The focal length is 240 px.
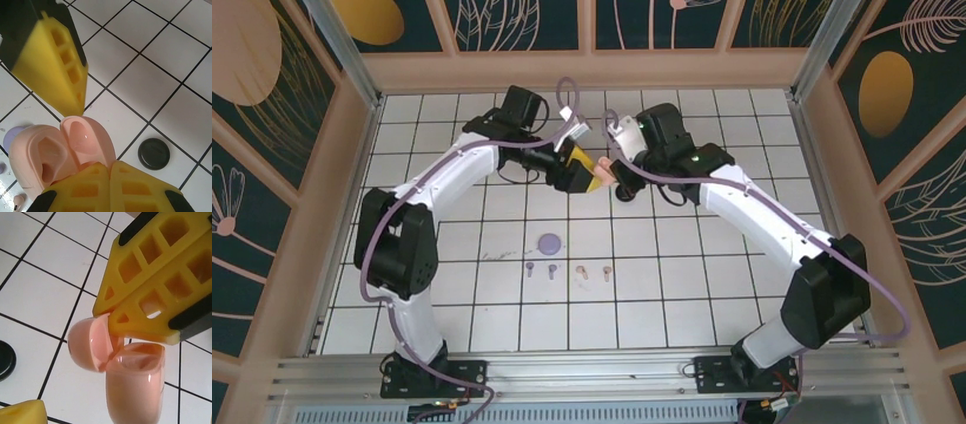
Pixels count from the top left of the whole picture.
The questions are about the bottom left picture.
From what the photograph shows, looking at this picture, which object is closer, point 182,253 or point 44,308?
point 182,253

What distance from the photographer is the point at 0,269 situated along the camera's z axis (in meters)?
0.340

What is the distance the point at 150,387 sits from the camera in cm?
8.1

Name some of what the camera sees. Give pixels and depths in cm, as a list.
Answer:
- open pink charging case (135, 390): 8.0 cm

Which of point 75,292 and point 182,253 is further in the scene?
point 75,292

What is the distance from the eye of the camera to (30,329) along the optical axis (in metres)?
0.312

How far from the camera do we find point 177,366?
0.386m

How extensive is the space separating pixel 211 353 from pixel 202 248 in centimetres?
41.0

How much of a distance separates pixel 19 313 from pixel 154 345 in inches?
10.09

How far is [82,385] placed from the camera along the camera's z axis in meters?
0.300

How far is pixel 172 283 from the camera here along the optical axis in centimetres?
9.3

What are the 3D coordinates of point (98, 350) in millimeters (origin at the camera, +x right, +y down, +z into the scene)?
(-3, 13, 91)

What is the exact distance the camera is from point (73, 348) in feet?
0.292

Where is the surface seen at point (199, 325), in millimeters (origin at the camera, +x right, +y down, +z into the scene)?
(38, 3, 91)

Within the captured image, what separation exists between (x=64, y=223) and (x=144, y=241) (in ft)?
1.290

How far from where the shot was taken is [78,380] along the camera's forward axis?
0.992 feet

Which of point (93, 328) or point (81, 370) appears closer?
point (93, 328)

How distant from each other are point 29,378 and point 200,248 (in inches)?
9.84
